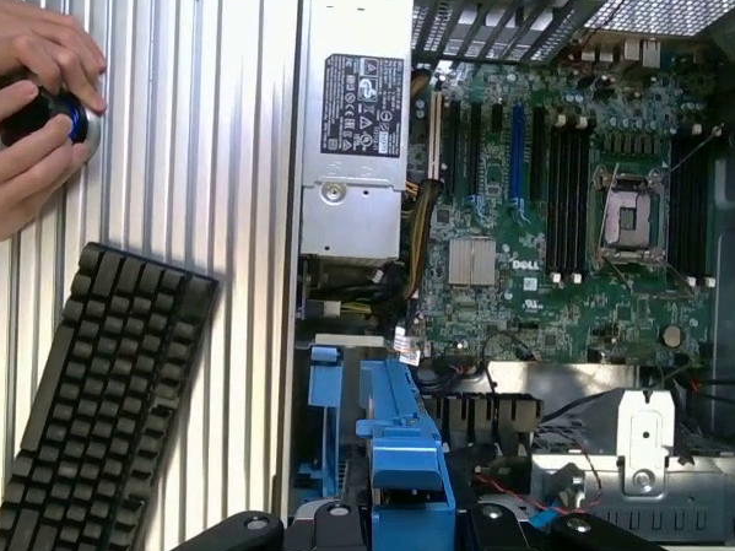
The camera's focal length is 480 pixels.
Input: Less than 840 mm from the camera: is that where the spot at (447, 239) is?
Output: Yep
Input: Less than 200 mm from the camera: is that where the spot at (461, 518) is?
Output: Yep
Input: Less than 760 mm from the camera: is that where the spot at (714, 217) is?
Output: Yep
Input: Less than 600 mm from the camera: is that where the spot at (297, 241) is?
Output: Yep
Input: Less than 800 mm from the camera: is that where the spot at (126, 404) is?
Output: Yep
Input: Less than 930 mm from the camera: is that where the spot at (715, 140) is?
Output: Yep
